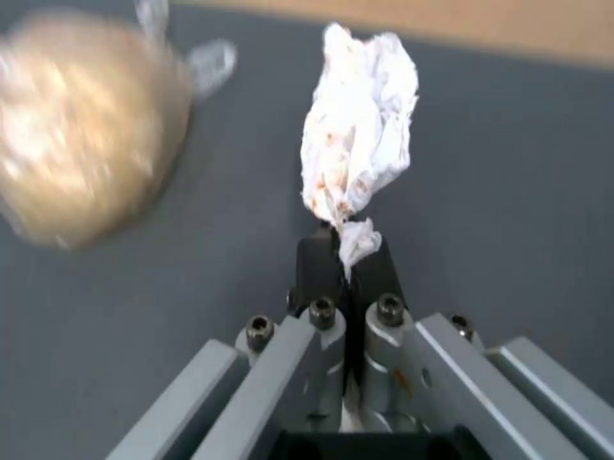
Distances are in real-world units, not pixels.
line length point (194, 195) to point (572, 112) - 0.197 meters
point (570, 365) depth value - 0.108 meters
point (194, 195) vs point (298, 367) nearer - point (298, 367)
